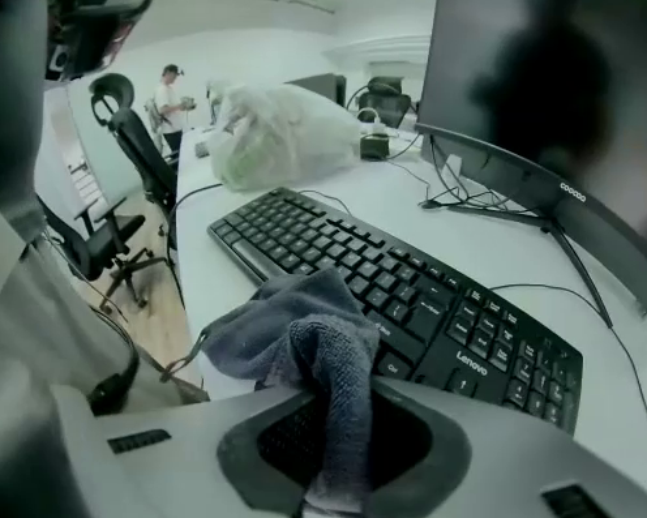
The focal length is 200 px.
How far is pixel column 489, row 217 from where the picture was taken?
Approximately 275 mm.

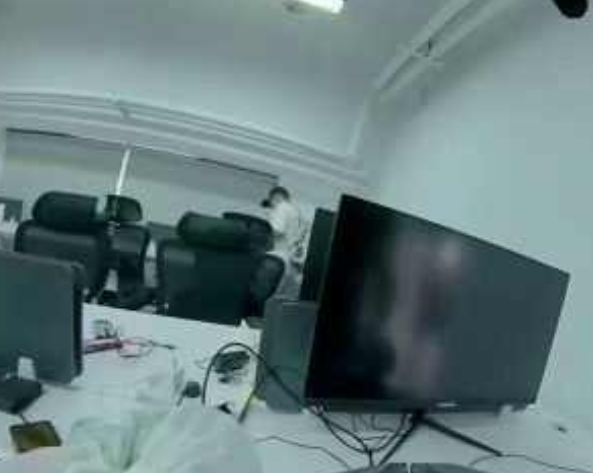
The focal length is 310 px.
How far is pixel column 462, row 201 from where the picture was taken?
Approximately 1719 mm.

